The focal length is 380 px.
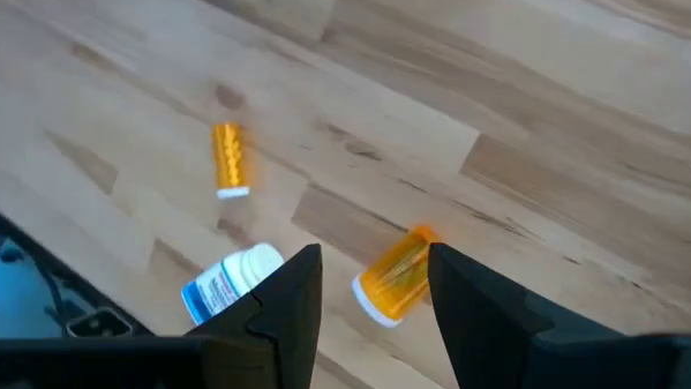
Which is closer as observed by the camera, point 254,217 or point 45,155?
point 254,217

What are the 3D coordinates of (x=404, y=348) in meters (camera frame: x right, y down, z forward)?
(0.047, 0.121, 0.295)

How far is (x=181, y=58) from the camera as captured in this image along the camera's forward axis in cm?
33.8

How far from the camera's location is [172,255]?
359mm

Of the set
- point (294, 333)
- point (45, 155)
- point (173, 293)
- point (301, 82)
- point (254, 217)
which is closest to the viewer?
point (294, 333)

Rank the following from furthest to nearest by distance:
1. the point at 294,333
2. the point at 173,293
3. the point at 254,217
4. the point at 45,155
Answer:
the point at 45,155 > the point at 173,293 > the point at 254,217 > the point at 294,333

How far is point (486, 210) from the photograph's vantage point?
26.8 cm

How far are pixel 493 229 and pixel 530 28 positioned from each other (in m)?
0.139

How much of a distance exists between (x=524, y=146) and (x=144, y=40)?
344mm

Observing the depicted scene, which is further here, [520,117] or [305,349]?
[520,117]

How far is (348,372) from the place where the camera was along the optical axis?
31.2cm

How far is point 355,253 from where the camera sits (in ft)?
0.988

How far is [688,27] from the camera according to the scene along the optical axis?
0.737 ft

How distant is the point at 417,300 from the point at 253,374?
23.5 centimetres

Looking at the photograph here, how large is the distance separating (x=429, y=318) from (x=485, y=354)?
0.227m

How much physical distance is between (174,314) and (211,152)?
0.164 metres

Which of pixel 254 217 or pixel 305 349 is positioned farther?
pixel 254 217

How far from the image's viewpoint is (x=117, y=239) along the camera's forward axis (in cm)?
38.0

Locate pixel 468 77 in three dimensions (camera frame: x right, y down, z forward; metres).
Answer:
(0.088, -0.083, 0.265)

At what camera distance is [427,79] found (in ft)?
0.898

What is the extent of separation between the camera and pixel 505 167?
0.262 metres

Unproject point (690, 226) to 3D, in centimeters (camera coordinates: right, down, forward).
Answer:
(21.6, 2.0, 23.2)

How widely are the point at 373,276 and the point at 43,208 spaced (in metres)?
0.388
